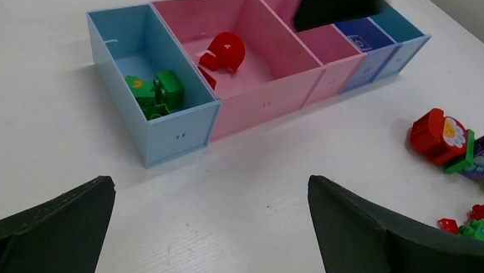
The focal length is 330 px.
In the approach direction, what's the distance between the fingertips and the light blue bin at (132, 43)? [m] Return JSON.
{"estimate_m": 0.273}
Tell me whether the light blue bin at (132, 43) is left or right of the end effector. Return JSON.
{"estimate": "left"}
